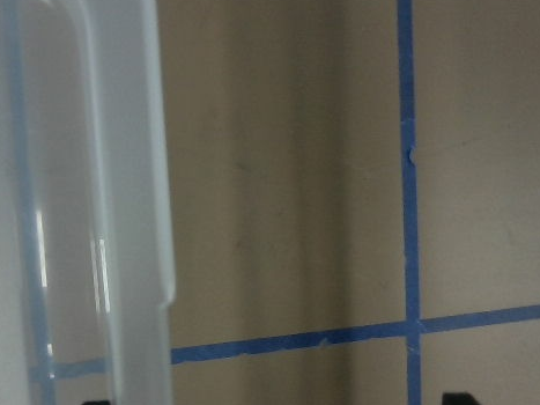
- If you measured from the camera, how much farther would point (x=473, y=356) be than point (x=78, y=287)?
- The gap is 0.065 m.
- Find out if point (x=190, y=307) is farther than 0.2 m from the camera
(yes/no)
- yes
- Does point (x=302, y=332) or point (x=19, y=172) sit farther from the camera?
- Farther: point (x=302, y=332)
- Measure point (x=19, y=172) to point (x=78, y=287), straight line.
- It comes to 0.074 m.
- How much distance separates the camera from point (x=338, y=392)?
- Somewhere near 0.355 m.
- Looking at this photo, what's the depth of point (x=339, y=262)?
- About 0.347 m from the camera.
